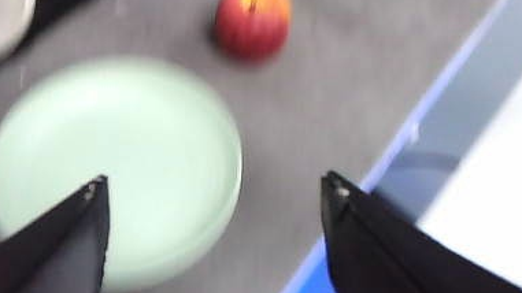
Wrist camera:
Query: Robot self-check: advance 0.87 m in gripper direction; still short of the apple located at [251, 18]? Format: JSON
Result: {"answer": false}
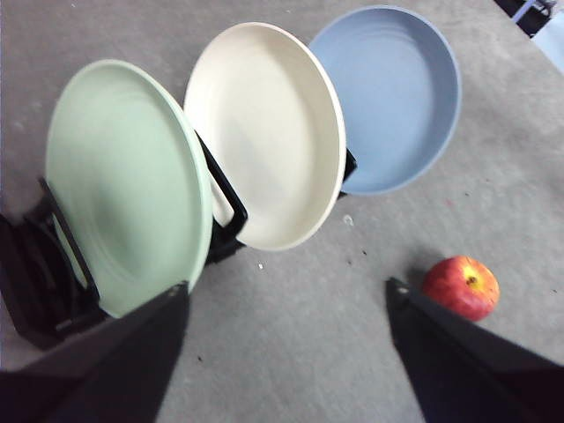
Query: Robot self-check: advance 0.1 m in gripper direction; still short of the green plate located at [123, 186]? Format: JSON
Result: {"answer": true}
